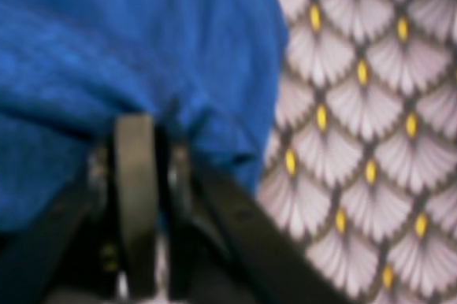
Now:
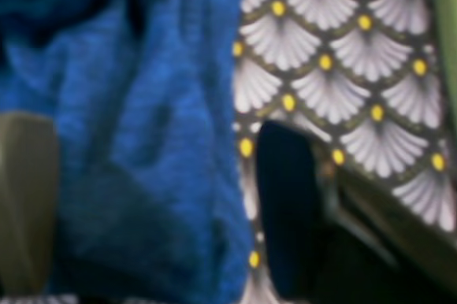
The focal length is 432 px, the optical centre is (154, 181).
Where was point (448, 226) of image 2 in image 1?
out of view
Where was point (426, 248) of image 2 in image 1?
on the gripper
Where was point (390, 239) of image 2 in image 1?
on the gripper
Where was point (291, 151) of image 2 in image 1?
on the gripper
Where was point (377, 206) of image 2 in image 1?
on the gripper
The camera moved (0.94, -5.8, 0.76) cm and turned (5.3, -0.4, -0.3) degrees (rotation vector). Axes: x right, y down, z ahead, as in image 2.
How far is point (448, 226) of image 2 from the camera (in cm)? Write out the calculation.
Same point in image 1: out of view, so can't triangulate
Estimated depth ≈ 16.6 cm
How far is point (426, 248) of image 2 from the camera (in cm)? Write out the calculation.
Same point in image 1: it moves with the camera, so can't triangulate
Estimated depth ≈ 6.7 cm
